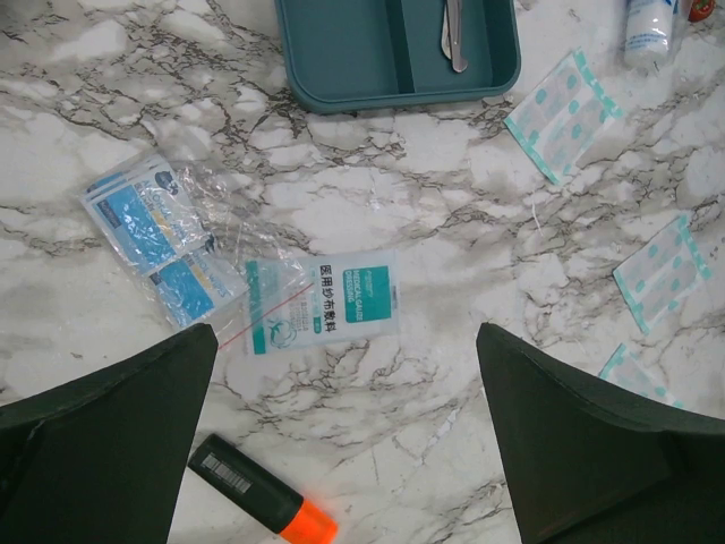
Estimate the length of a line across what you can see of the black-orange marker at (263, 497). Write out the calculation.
Physical size: about 2.6 cm
Opposite edges: (251, 515), (277, 478)
Apparent size = sqrt((277 - 251)^2 + (515 - 478)^2) = 45 px
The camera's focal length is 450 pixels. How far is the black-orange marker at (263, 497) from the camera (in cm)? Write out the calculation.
Distance = focal length * physical size / apparent size = 450 * 2.6 / 45 = 26.0 cm
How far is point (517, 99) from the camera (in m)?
0.326
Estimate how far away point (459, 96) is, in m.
0.287
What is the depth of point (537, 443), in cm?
9.9
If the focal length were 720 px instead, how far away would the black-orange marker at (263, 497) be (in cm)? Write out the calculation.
Distance = focal length * physical size / apparent size = 720 * 2.6 / 45 = 41.6 cm
